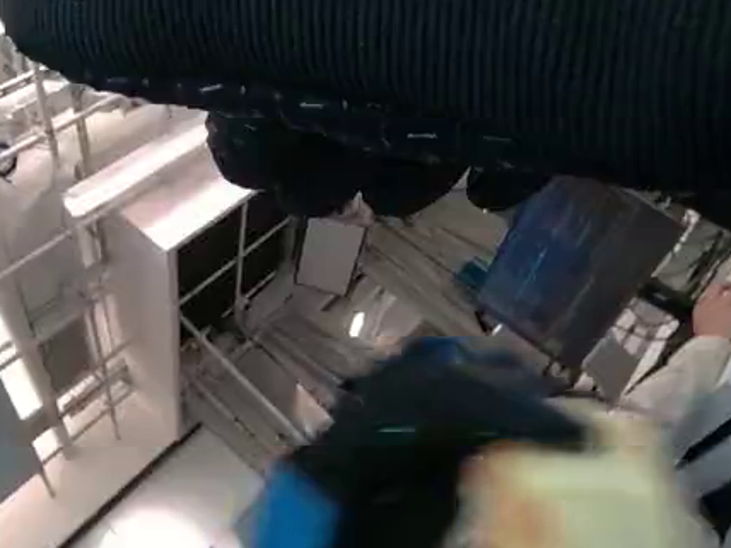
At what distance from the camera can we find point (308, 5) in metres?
0.071

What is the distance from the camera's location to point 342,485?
0.149m

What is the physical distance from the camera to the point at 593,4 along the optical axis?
64 millimetres

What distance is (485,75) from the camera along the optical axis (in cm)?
6.9

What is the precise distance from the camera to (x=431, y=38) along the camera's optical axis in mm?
69

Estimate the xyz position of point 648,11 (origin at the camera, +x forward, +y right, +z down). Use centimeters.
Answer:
(6.2, 2.5, -2.3)

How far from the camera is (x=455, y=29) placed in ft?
0.224

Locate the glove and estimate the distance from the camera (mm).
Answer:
[491, 24], 67 mm

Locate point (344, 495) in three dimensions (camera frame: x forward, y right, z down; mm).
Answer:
(149, -5, 48)

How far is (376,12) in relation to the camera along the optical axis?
69mm

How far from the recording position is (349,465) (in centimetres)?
14.9
